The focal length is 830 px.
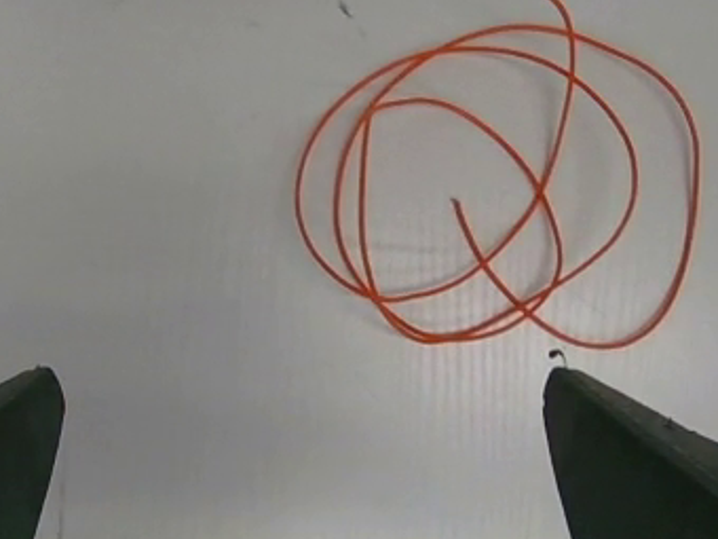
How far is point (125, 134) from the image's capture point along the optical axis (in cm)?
29.8

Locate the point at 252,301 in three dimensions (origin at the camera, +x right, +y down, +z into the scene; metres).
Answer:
(-0.039, 0.012, 0.300)

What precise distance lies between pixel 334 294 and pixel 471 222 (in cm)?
5.7

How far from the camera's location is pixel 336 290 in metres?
0.302

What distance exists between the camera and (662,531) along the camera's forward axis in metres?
0.104

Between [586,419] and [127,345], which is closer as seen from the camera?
[586,419]

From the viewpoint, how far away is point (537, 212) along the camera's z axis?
309 mm

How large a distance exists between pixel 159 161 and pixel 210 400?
0.290ft

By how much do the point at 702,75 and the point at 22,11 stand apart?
9.92 inches

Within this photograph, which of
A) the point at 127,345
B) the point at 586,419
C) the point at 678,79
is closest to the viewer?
the point at 586,419

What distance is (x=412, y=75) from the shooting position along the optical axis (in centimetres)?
30.7

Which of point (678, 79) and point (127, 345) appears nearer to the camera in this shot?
point (127, 345)

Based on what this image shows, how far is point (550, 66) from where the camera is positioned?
30.2 centimetres

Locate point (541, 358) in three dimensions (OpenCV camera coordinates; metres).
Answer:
(0.067, 0.033, 0.308)

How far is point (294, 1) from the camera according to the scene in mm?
305

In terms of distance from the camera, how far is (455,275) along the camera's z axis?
1.004 ft

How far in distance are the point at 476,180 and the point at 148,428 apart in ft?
0.490

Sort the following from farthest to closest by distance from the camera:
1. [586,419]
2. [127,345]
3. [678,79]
1. [678,79]
2. [127,345]
3. [586,419]

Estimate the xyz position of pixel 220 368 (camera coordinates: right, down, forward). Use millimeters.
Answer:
(-50, 36, 298)

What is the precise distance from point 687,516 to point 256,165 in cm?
22.8

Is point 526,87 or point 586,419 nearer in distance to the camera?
point 586,419

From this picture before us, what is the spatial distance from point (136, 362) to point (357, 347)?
0.081 meters

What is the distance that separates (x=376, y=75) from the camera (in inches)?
12.02
